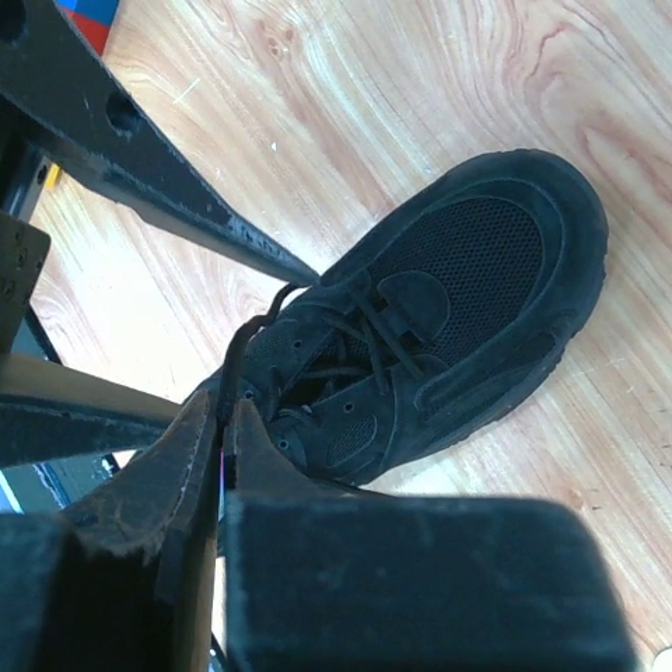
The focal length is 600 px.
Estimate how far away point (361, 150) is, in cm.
31.2
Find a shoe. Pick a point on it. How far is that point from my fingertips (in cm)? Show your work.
Where the fingertips would meet: at (224, 405), depth ~ 14.9 cm
Shoe: at (405, 353), depth ~ 23.3 cm
Ahead = object depth - fingertip depth = 23.3 - 14.9 = 8.4 cm
Right of the fingertips ~ 6.6 cm
Down from the fingertips ~ -1.0 cm
Straight-line distance = sqrt(ahead**2 + right**2 + down**2) = sqrt(8.4**2 + 6.6**2 + (-1.0)**2) = 10.7 cm
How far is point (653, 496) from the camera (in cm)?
26.4
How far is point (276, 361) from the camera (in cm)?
25.5
